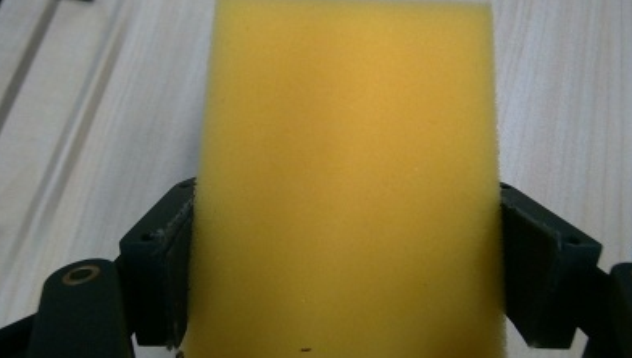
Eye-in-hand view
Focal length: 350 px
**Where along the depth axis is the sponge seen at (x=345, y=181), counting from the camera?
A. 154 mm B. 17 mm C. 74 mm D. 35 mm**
C.

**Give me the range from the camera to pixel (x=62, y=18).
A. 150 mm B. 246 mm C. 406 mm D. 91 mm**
A.

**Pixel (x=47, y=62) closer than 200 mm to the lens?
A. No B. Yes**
B.

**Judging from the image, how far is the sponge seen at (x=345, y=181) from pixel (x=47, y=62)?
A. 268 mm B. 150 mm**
B.

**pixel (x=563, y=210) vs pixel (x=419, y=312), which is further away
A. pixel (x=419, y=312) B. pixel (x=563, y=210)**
B.

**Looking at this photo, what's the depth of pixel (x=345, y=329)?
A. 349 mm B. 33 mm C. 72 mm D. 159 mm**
C.

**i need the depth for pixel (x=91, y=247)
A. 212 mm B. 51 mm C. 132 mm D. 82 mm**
C.

